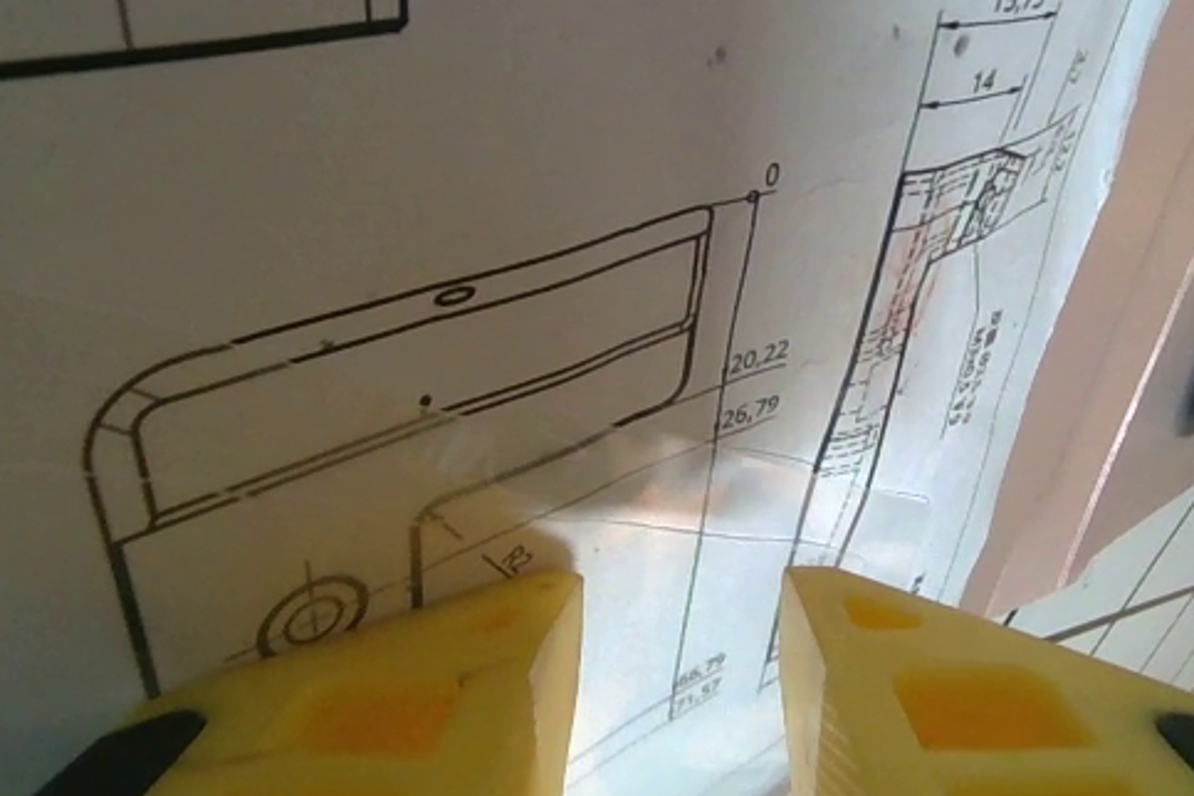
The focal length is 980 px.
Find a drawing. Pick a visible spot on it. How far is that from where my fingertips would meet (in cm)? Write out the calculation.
Where the fingertips would meet: at (672, 611), depth ≈ 9.4 cm
Drawing: at (297, 448), depth ≈ 6.4 cm
Forward = object depth - fingertip depth = 6.4 - 9.4 = -3.0 cm
Right of the fingertips ≈ -2.5 cm
Down from the fingertips ≈ -2.2 cm
Distance = sqrt(forward^2 + right^2 + down^2) = sqrt((-3.0)^2 + (-2.5)^2 + (-2.2)^2) = 4.5 cm
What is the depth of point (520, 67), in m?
0.06
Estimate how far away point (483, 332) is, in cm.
6.9
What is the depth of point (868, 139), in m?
0.09
